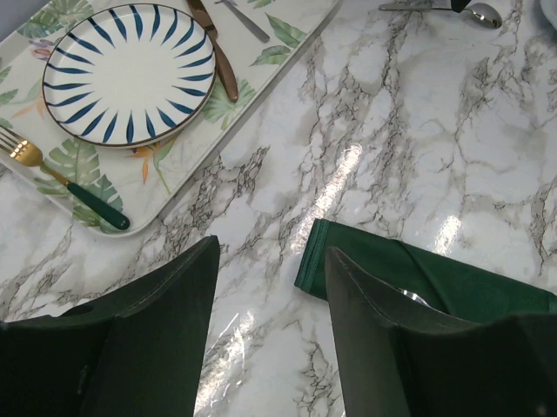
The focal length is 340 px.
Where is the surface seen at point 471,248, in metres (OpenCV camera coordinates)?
(0.199, 0.037, 0.354)

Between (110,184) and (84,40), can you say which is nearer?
(110,184)

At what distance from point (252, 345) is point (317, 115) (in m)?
0.264

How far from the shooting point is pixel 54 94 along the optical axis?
393mm

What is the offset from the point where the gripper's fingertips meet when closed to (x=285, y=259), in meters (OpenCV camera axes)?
(0.012, 0.029, 0.201)

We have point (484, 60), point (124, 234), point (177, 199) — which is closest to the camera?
point (124, 234)

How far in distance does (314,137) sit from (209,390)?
0.933 feet

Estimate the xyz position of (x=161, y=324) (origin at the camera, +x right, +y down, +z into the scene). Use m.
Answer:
(-0.031, 0.030, 0.089)

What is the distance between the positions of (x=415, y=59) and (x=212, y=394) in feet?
1.470

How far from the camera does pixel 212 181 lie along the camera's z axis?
37.8cm

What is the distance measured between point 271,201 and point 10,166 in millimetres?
287

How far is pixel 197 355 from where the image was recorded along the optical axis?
126mm

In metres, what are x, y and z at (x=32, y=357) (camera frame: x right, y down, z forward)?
(-0.035, 0.020, 0.047)

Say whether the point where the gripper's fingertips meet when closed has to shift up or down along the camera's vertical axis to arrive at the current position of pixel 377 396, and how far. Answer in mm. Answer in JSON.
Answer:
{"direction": "down", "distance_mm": 20}

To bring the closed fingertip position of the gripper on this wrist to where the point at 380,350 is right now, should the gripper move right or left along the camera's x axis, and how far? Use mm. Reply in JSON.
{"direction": "right", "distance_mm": 26}

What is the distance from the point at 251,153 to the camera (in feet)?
1.274

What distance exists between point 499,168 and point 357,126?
0.168 metres

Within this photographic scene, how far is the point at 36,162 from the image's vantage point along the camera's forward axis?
378 millimetres

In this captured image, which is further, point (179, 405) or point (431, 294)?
point (431, 294)

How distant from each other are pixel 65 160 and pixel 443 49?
0.481m

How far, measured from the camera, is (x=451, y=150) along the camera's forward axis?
390 millimetres

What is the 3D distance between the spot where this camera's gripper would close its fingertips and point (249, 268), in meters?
0.203

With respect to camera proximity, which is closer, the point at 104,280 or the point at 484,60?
the point at 104,280

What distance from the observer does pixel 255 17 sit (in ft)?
1.455

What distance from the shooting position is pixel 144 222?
350 mm

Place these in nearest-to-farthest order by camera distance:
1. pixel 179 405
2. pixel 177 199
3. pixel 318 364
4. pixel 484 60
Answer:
pixel 179 405
pixel 318 364
pixel 177 199
pixel 484 60

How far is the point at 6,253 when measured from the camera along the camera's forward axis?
0.353 meters
